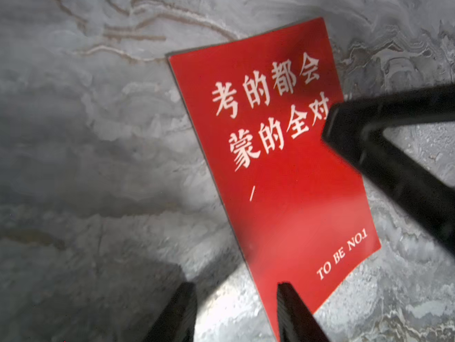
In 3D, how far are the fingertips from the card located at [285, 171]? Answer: 0.061 meters
